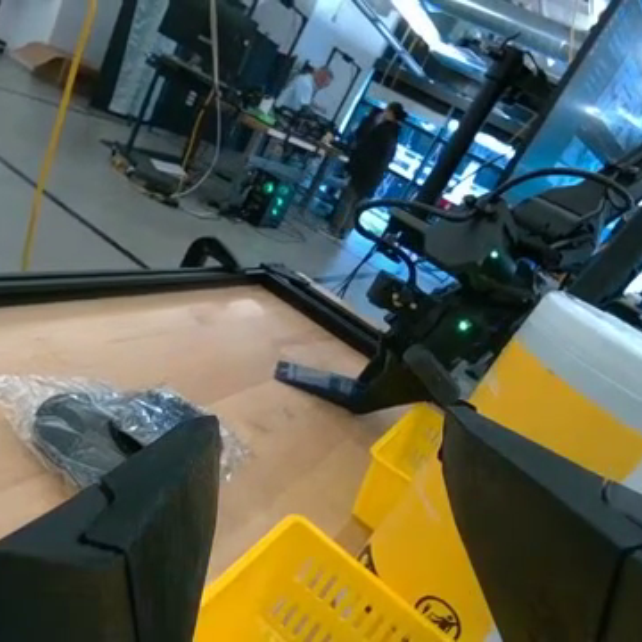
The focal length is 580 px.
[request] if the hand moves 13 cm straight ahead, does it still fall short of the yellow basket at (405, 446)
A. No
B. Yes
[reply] B.
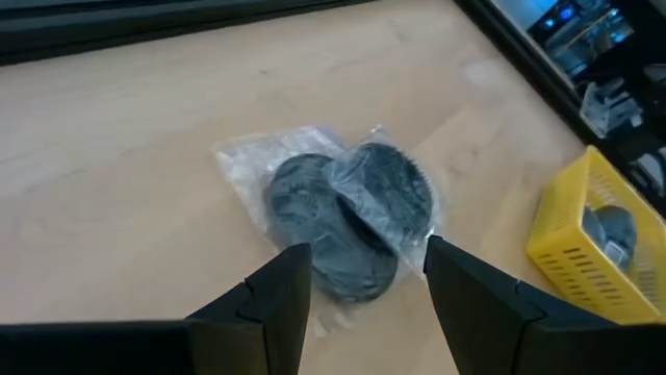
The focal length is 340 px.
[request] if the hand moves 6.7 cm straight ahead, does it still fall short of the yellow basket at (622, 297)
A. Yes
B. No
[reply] A.
